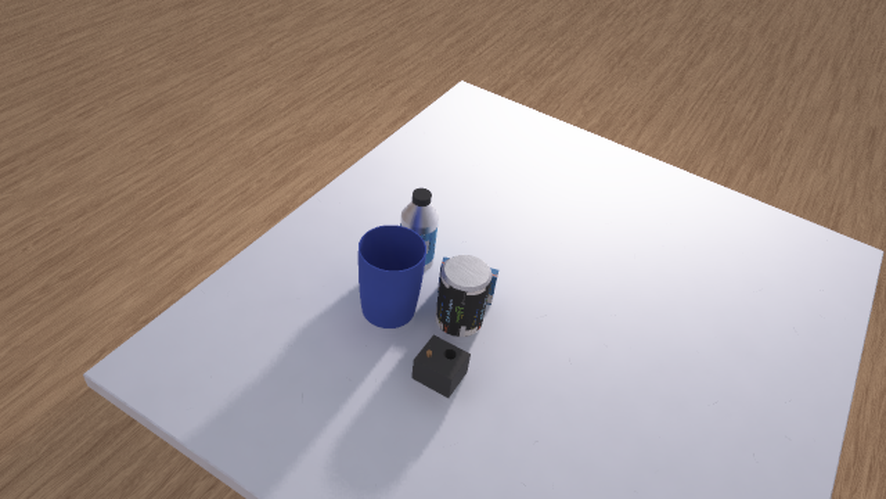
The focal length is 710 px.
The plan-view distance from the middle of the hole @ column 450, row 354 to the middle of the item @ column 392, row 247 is 14.8 centimeters.
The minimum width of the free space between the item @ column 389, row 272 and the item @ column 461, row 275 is 2.5 centimeters.
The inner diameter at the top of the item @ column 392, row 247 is 9.4 centimeters.
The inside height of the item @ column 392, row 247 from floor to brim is 12.5 centimeters.
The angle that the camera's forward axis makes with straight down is 47 deg.
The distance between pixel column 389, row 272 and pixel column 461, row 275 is 10.7 centimeters.
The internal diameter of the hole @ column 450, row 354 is 1.8 centimeters.
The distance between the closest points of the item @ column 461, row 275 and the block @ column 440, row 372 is 4.3 centimeters.
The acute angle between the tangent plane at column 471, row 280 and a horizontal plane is 2 deg.
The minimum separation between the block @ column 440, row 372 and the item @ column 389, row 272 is 6.1 centimeters.
